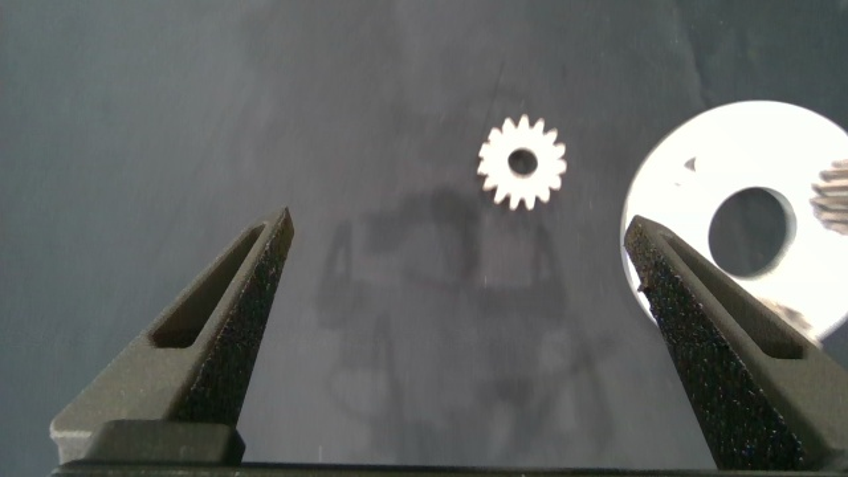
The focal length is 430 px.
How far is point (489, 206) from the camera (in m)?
0.232
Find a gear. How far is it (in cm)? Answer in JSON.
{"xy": [522, 163], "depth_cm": 22.9}
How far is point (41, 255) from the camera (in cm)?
23.1
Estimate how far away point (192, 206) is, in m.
0.230
